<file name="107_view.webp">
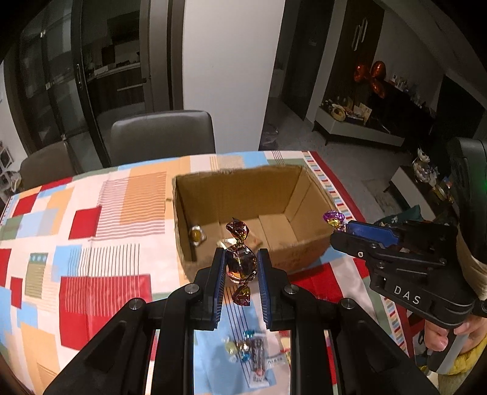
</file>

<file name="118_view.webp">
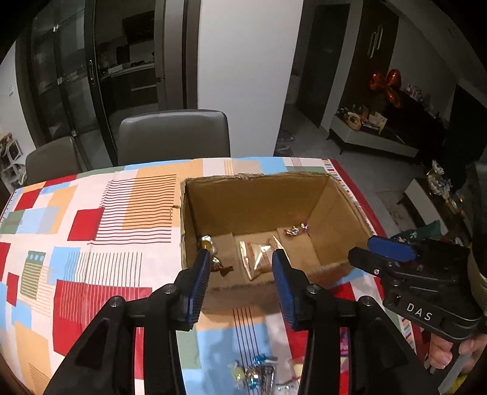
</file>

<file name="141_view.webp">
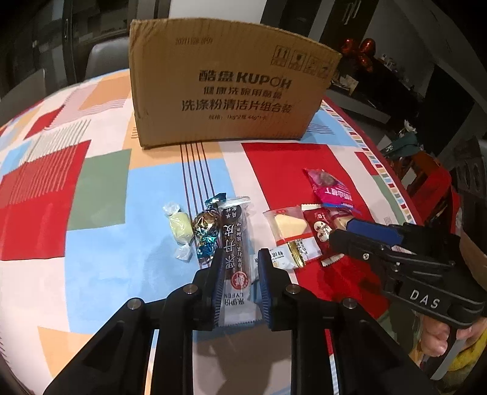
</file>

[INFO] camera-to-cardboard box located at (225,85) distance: 16.2 centimetres
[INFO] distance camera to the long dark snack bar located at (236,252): 14.1 centimetres
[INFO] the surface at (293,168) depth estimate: 23.3 centimetres
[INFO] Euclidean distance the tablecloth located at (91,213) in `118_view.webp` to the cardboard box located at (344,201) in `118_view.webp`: 54.2 centimetres
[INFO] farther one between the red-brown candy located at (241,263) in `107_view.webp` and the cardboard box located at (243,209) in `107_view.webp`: the cardboard box
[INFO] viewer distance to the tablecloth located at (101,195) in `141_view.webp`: 15.7 centimetres
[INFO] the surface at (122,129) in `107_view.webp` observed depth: 49.7 centimetres
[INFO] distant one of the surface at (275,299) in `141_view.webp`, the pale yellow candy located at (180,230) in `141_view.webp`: the pale yellow candy located at (180,230) in `141_view.webp`
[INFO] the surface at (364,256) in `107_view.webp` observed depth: 11.8 centimetres
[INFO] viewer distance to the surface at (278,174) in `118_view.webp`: 26.4 centimetres
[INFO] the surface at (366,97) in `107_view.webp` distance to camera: 183.0 centimetres
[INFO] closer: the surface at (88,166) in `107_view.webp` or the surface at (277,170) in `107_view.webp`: the surface at (277,170) in `107_view.webp`
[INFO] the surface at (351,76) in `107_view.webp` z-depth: 165.5 centimetres
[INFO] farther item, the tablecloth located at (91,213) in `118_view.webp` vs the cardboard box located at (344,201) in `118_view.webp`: the tablecloth
